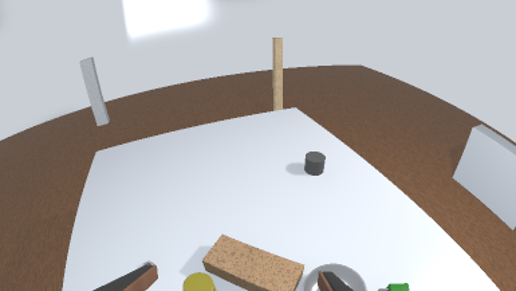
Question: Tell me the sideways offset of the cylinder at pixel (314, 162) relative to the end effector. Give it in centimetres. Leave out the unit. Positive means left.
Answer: -12.6

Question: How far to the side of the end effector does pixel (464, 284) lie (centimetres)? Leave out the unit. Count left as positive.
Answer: -36.5

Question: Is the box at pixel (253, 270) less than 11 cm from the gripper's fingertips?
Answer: no

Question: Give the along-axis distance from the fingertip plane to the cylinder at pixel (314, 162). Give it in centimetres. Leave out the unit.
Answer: 41.0

